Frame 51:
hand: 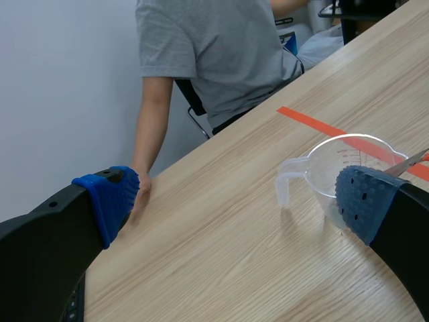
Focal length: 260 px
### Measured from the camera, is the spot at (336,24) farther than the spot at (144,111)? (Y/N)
Y

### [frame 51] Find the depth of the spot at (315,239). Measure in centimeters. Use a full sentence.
From the lens, the spot at (315,239) is about 32.9 cm away.

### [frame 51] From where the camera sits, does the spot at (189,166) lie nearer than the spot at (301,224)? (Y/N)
N

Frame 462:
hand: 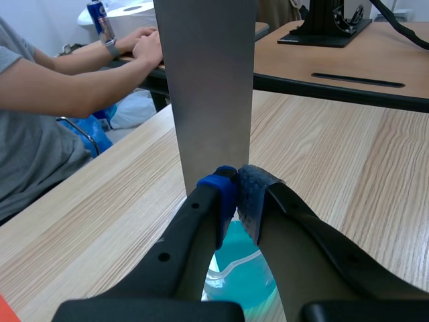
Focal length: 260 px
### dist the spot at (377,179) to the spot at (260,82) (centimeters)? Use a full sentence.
The spot at (377,179) and the spot at (260,82) are 37.4 cm apart.

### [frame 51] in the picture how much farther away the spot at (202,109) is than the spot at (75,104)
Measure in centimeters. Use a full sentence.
Subtracting the depth of the spot at (75,104) from that of the spot at (202,109) gives 30.7 cm.

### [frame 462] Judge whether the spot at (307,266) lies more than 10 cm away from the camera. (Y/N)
N

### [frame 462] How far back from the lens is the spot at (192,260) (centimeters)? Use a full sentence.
The distance from the camera to the spot at (192,260) is 7.3 cm.

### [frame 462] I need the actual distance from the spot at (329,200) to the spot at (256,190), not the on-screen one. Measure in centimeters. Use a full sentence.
The distance of the spot at (329,200) from the spot at (256,190) is about 24.2 cm.

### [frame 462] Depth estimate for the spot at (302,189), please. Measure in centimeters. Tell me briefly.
The depth of the spot at (302,189) is 33.4 cm.

